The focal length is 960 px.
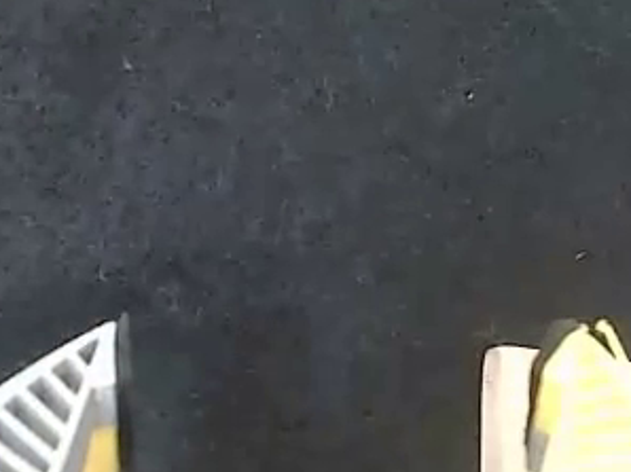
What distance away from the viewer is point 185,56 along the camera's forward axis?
0.179 metres

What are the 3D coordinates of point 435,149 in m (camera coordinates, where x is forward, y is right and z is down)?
(0.189, 0.023, -0.017)

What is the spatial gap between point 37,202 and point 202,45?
44 millimetres

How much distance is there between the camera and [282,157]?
17.9 centimetres

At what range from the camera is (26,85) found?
0.169 metres

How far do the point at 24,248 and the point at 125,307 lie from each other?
20 mm

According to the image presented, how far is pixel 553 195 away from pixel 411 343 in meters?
0.042

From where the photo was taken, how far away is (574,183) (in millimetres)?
195

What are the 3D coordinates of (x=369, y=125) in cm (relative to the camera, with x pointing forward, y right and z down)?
(18.6, 1.0, -2.1)

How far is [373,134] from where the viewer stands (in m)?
0.186

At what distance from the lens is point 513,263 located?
0.187 meters

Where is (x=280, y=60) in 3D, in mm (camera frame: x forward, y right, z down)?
(184, -7, -34)

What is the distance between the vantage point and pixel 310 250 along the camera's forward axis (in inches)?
6.95

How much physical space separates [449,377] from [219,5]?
0.267 ft

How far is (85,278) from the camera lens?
0.164 metres

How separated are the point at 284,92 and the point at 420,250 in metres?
0.039

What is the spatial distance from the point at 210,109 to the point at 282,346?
1.80 inches

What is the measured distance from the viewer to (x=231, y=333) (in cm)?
16.9
